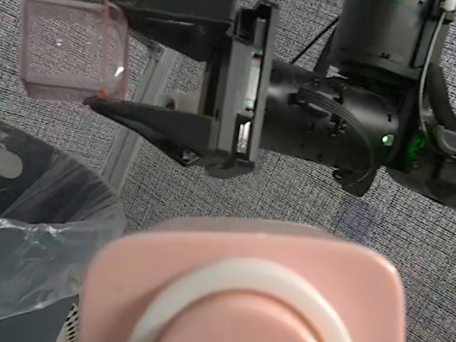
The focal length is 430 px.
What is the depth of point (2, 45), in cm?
62.2
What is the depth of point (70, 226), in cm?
24.4
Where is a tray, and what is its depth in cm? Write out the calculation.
Location: (71, 46)
Edges: (20, 48), (127, 52)
Span in pixels = √((127 - 20)² + (52 - 48)²) = 107 px
Physical span ≈ 5.6 cm
Distance from the camera = focal length · physical span / span in pixels = 430 · 5.6 / 107 = 22.5 cm
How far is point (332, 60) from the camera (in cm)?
29.4
